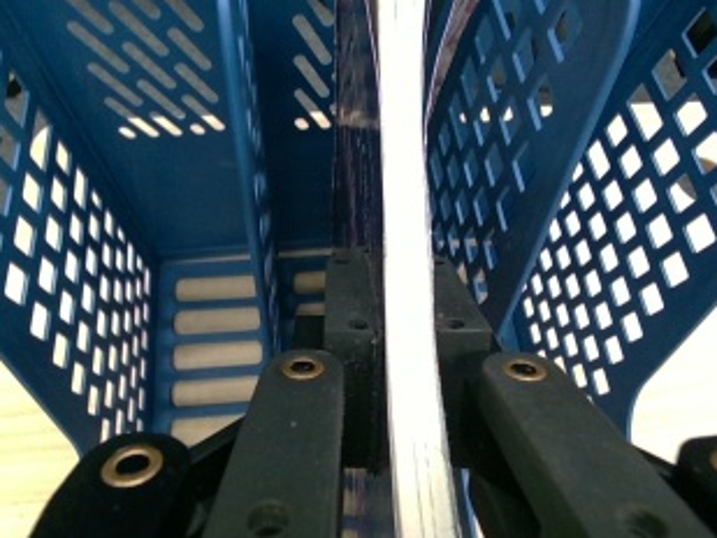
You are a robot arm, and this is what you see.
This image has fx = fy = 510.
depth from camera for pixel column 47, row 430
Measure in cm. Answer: 30.7 cm
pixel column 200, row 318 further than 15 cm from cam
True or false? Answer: true
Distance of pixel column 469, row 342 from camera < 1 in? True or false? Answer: false
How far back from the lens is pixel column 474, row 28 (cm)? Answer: 18.5 cm
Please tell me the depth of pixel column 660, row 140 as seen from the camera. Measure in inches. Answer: 8.4 in
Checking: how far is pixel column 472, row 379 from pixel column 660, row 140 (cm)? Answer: 18.5 cm
